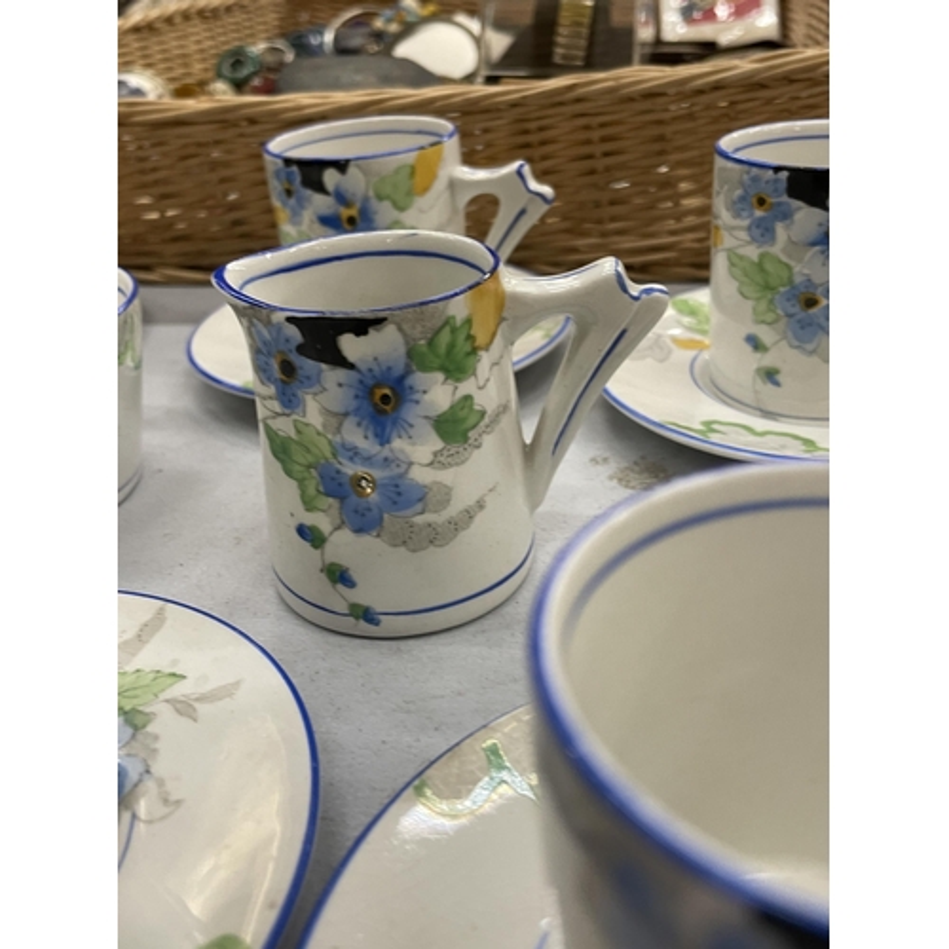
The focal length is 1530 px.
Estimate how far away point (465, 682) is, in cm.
28.7
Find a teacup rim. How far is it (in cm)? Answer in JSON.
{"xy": [600, 758], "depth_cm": 18.9}
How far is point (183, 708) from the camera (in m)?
0.269
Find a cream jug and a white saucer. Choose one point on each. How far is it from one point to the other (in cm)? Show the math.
Cream jug: at (414, 416), depth ≈ 28.2 cm
White saucer: at (238, 371), depth ≈ 38.3 cm
Offset in the image plane ≈ 5.1 cm
Depth offset = 38.3 − 28.2 = 10.1 cm
Straight-line distance = √(offset in the image plane² + depth offset²) = √(5.1² + 10.1²) = 11.3 cm
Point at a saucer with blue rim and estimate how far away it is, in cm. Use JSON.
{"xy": [695, 401], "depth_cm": 35.5}
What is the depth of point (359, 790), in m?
0.269
